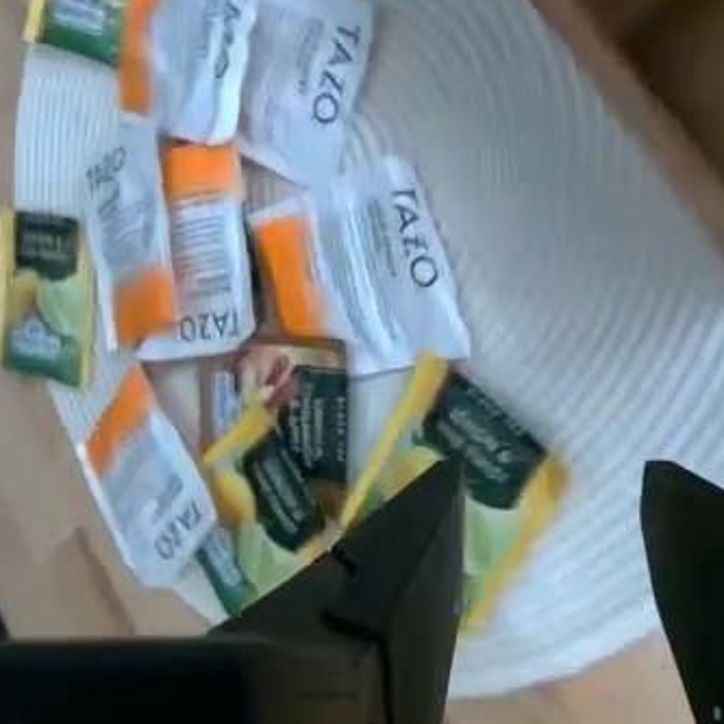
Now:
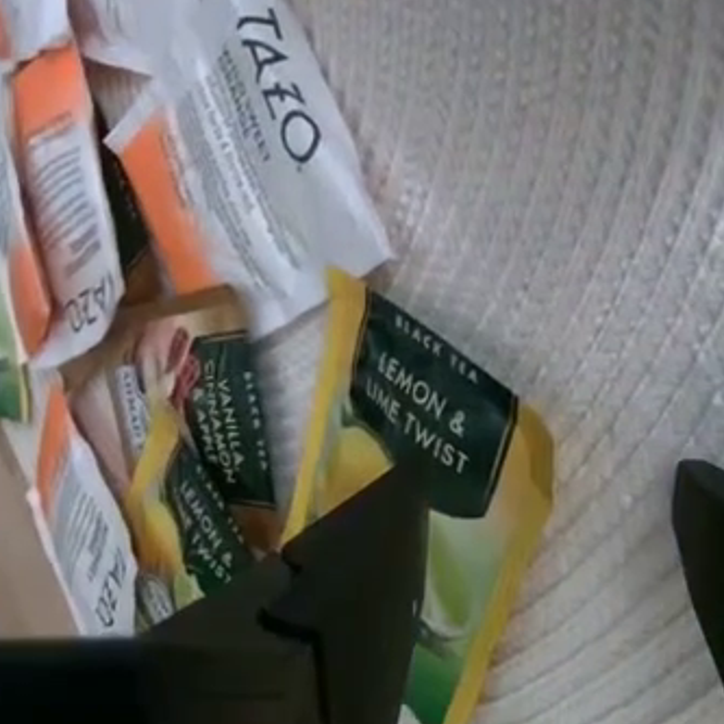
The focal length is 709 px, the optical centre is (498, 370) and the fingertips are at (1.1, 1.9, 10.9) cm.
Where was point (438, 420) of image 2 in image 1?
[490, 453]
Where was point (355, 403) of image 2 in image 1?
[426, 432]
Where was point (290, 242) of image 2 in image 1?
[393, 324]
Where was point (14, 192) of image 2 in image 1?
[159, 232]
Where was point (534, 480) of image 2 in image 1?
[548, 492]
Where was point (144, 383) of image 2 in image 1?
[241, 388]
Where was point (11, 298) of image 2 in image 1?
[113, 299]
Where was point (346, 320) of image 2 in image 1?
[427, 381]
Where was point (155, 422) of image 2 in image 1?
[246, 416]
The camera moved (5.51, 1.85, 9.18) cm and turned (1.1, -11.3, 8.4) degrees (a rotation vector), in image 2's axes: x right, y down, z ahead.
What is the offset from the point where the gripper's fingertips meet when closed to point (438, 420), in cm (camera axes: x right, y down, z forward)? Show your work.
Match in image 1: (490, 453)
Lens distortion: small
Without the rotation = (490, 453) rotated by (-1.1, 11.3, -8.4) degrees = (645, 458)
Disparity in x = 645 - 438 = 207 px
Pixels from centre = 645 - 498 = 147 px
Depth = (focal length × move right - pixels from centre × move ahead) / disparity = (709 × 5.51 - 147 × 9.18) / 207 = (3906.59 - 1349.46) / 207 = 2557.13 / 207 = 12.4 cm
Right of the camera = (x - centre x) × depth / focal length = (438 - 498) × 12.4 / 709 = -1.0 cm
Down from the camera = (y - centre y) × depth / focal length = (420 - 370) × 12.4 / 709 = 0.9 cm
From the fingertips = (right, down, depth) - fingertips = (-1.0, 0.9, 12.4) - (1.1, 1.9, 10.9) = (-2.1, -1.0, 1.5) cm
Between the fingers? no
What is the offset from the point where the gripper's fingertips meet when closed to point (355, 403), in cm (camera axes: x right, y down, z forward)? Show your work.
Match in image 1: (426, 432)
Lens distortion: small
Without the rotation = (426, 432) rotated by (-1.1, 11.3, -8.4) degrees = (577, 445)
Disparity in x = 577 - 355 = 222 px
Pixels from centre = 577 - 498 = 79 px
Depth = (focal length × move right - pixels from centre × move ahead) / disparity = (709 × 5.51 - 79 × 9.18) / 222 = (3906.59 - 725.22) / 222 = 3181.37 / 222 = 14.3 cm
Right of the camera = (x - centre x) × depth / focal length = (355 - 498) × 14.3 / 709 = -2.9 cm
Down from the camera = (y - centre y) × depth / focal length = (403 - 370) × 14.3 / 709 = 0.7 cm
From the fingertips = (right, down, depth) - fingertips = (-2.9, 0.7, 14.3) - (1.1, 1.9, 10.9) = (-4.0, -1.2, 3.4) cm
Between the fingers? no
